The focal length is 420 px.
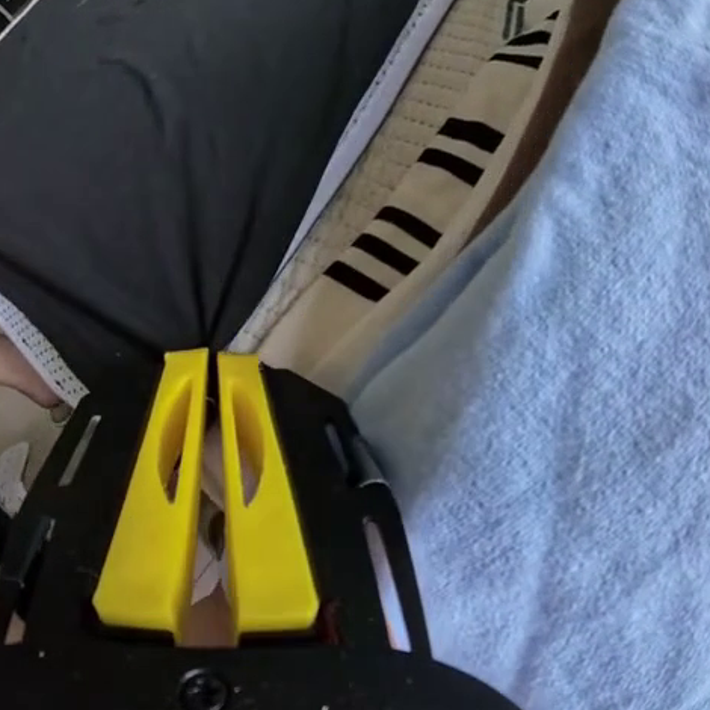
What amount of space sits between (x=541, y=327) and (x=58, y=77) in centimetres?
57.9

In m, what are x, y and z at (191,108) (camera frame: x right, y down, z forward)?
(-0.125, -0.213, 0.309)

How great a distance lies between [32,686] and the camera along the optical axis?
3.3 centimetres

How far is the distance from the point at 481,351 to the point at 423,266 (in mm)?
116

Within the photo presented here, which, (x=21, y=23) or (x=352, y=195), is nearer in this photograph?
(x=352, y=195)

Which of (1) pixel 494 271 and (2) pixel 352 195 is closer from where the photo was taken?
(1) pixel 494 271

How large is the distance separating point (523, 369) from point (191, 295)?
216 mm

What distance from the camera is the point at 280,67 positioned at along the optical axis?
0.304 m

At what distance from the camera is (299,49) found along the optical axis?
30.6cm

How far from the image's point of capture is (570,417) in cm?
12.0

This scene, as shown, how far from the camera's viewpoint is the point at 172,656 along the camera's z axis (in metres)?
0.044

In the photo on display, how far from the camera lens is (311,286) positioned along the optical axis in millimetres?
263

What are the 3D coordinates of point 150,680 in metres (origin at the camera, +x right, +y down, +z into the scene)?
(-0.022, 0.042, 0.040)

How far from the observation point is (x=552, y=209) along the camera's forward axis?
0.135 m

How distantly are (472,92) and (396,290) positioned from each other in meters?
0.177

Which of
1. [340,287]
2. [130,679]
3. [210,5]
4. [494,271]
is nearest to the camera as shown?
[130,679]

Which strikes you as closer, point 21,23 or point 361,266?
point 361,266

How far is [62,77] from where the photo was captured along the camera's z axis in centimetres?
36.9

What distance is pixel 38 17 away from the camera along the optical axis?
448mm

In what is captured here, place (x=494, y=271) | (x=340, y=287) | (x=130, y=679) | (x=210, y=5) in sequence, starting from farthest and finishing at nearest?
(x=210, y=5), (x=340, y=287), (x=494, y=271), (x=130, y=679)

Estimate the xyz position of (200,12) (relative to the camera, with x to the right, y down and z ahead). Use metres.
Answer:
(-0.131, -0.364, 0.346)

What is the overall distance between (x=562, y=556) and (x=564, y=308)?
0.231 ft

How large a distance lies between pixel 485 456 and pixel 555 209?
3.19 inches
